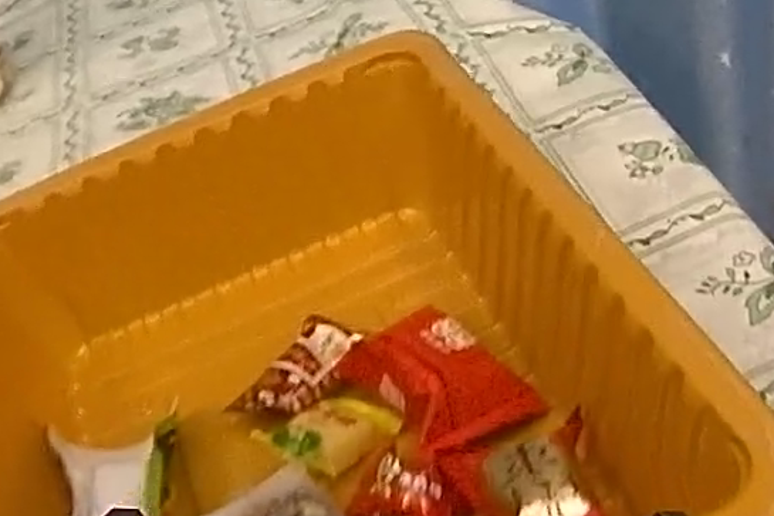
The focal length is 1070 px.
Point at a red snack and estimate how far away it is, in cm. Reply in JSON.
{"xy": [426, 367], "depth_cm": 32.9}
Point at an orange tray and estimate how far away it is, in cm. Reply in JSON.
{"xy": [364, 186], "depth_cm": 42.4}
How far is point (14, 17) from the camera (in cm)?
69.4
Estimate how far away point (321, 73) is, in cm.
40.8
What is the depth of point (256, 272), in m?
0.424
